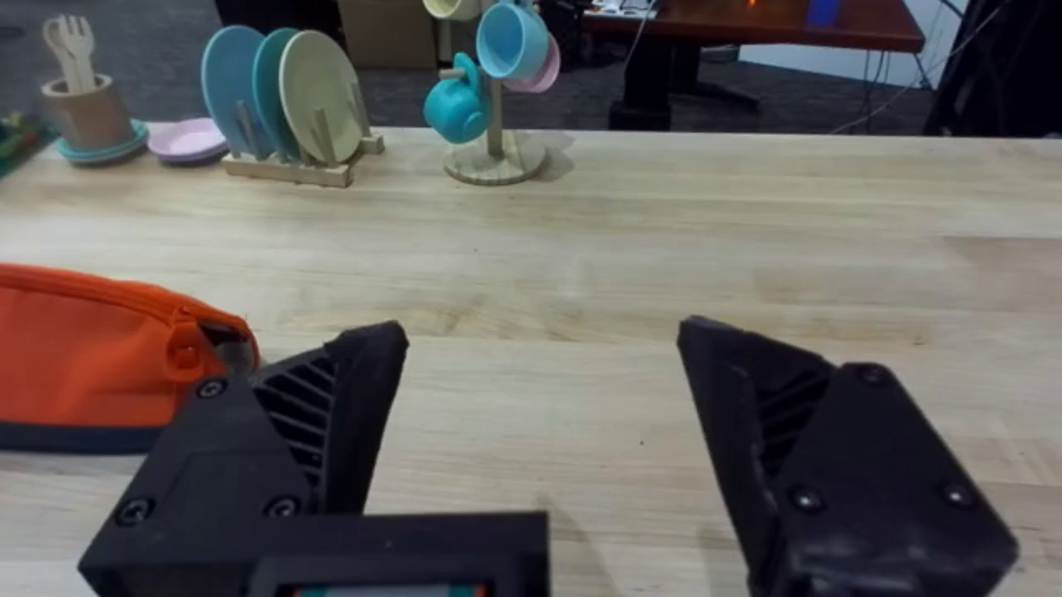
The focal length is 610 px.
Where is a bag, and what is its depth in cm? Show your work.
Location: (100, 359)
Opposite edges: (124, 453), (131, 282)
Apparent size = √((131 - 124)² + (453 - 282)²) = 171 px
Real size ≈ 9.5 cm
Distance = focal length × real size / apparent size = 610 × 9.5 / 171 = 33.9 cm
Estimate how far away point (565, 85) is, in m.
2.95
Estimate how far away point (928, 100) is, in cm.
266.5
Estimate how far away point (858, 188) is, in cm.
54.7
